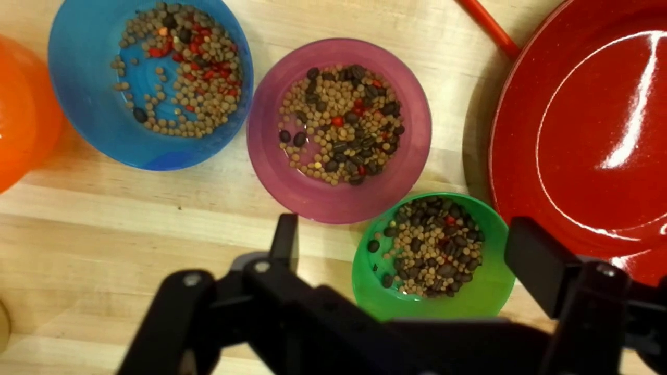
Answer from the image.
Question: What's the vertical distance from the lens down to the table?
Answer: 29.1 cm

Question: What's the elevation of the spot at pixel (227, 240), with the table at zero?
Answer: 0.0 cm

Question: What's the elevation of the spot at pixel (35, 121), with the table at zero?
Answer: 4.7 cm

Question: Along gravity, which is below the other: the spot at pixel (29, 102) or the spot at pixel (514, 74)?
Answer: the spot at pixel (514, 74)

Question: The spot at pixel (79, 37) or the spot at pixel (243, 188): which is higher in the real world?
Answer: the spot at pixel (79, 37)

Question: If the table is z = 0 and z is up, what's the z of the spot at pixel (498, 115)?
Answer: 2.4 cm

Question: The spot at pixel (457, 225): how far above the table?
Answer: 1.8 cm

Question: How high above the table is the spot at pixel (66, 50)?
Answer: 3.2 cm

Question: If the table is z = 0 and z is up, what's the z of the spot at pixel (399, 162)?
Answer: 2.1 cm

